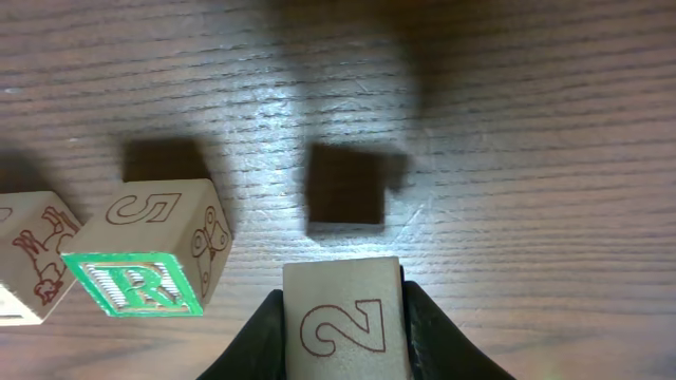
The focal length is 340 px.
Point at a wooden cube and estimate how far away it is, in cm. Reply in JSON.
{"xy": [146, 254], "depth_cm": 8.3}
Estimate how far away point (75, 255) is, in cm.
8.4
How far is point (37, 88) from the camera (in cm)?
9.0
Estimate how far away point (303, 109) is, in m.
0.09
